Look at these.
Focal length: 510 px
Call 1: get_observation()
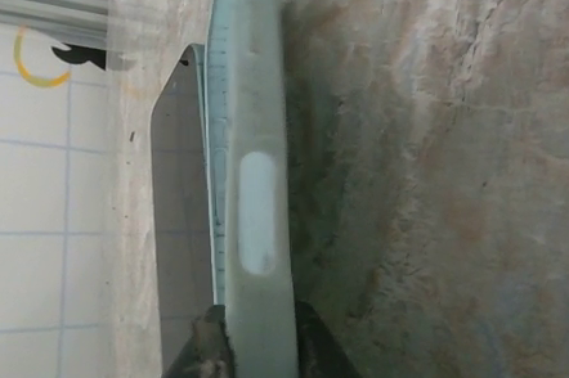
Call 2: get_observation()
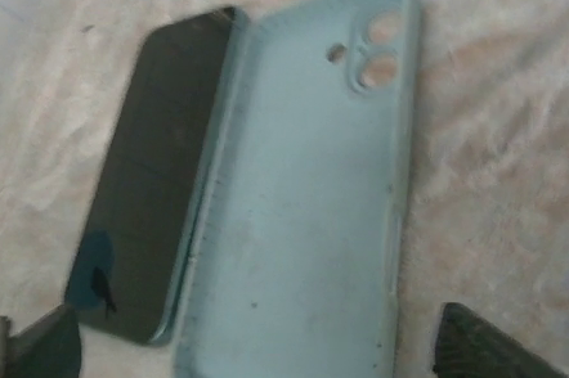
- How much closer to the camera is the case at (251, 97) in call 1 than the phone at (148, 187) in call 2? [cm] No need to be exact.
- 11 centimeters
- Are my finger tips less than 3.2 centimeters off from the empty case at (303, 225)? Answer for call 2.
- no
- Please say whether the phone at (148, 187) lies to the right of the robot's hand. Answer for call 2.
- no
